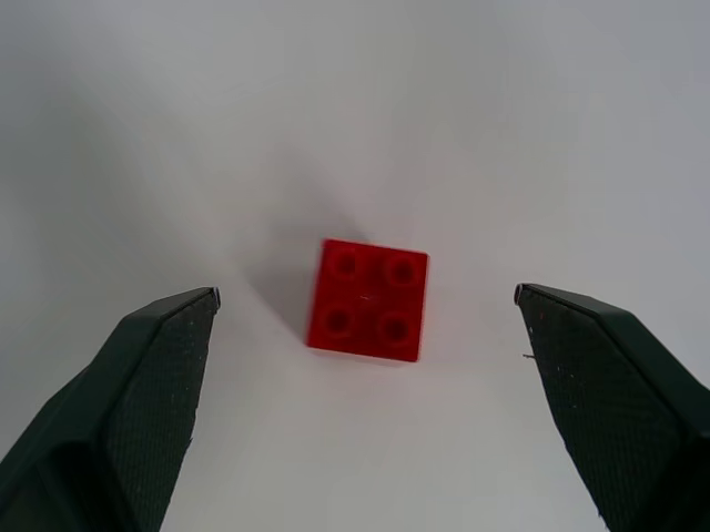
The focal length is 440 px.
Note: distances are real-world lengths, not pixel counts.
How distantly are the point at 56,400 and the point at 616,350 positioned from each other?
0.275ft

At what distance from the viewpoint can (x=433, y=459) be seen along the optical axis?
134 millimetres

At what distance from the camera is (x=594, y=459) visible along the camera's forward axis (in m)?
0.073

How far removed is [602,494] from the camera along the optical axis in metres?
0.071

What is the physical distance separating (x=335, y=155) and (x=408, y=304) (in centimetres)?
7.4

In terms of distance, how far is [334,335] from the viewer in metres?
0.119

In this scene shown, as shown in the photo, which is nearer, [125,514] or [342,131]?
[125,514]

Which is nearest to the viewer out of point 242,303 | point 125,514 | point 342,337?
point 125,514

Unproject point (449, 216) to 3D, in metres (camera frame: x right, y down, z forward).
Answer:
(0.037, -0.018, 0.160)

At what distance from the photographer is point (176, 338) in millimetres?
80

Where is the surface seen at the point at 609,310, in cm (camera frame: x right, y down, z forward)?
(4.7, 0.8, 7.7)

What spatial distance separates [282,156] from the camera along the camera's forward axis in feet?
0.549

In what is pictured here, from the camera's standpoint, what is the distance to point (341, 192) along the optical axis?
0.164 m

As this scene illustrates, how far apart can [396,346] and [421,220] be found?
0.059m

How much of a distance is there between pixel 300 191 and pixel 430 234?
0.051 metres

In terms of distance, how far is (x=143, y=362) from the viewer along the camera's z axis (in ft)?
0.219

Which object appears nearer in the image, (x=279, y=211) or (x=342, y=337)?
(x=342, y=337)

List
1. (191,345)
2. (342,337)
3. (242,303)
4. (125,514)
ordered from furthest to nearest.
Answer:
1. (242,303)
2. (342,337)
3. (191,345)
4. (125,514)

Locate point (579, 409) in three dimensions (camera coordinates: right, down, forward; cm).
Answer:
(4.2, 2.6, 7.8)

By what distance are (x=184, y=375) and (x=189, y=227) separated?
0.085 metres

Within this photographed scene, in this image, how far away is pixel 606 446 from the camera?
0.230 feet

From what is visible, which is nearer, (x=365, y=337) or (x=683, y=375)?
(x=683, y=375)
